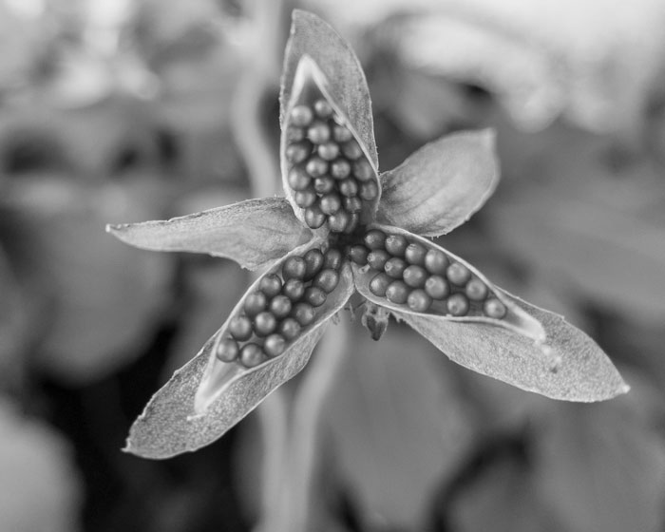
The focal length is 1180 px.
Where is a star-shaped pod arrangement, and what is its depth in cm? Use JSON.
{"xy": [351, 257], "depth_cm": 7.1}
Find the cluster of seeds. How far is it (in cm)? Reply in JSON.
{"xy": [423, 278], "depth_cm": 6.7}
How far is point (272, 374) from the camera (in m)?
0.066
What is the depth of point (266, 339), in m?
0.065
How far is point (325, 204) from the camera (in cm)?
6.8
